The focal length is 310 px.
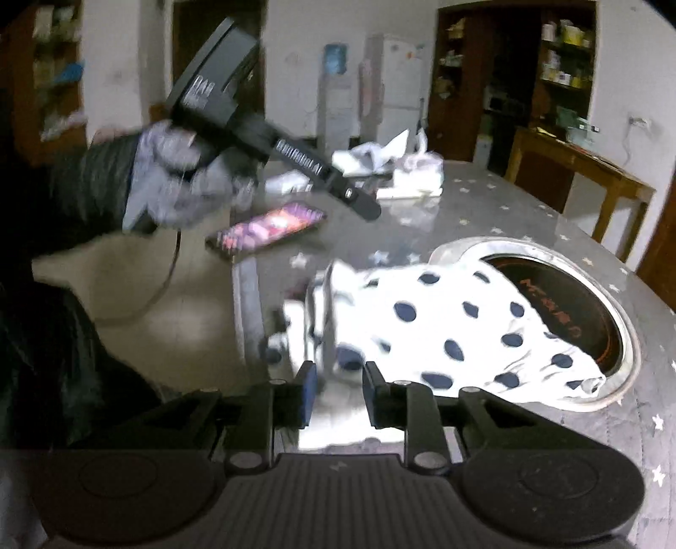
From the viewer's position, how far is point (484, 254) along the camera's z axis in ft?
1.318

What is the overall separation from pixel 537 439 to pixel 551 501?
21mm

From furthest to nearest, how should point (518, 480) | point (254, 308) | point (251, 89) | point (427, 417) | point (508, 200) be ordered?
point (251, 89) → point (508, 200) → point (254, 308) → point (427, 417) → point (518, 480)

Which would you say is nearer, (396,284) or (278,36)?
(396,284)

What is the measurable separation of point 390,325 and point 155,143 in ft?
0.742

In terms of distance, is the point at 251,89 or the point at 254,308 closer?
the point at 254,308

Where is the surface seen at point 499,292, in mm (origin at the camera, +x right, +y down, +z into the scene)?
(152, 1, 268)

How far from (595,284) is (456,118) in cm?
352.1

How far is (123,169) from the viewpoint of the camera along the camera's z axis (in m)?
0.194

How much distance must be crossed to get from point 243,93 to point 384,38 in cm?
159.5

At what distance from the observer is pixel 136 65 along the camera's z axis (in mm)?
1696

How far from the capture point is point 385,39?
2.316 metres

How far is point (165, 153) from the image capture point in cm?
18.5

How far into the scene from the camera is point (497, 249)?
41.5 centimetres

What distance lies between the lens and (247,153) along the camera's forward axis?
7.69 inches

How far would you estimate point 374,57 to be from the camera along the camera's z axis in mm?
2576

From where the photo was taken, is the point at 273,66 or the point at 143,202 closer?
the point at 143,202

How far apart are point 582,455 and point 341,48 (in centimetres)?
368.8

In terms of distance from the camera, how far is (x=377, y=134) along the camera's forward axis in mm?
2981

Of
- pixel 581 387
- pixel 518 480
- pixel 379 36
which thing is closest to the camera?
pixel 518 480

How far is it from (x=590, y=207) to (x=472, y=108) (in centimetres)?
191.1

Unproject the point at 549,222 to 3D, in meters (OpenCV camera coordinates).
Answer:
(0.433, -0.141, 0.524)

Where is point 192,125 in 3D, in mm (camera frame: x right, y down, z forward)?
(-103, -118, 182)
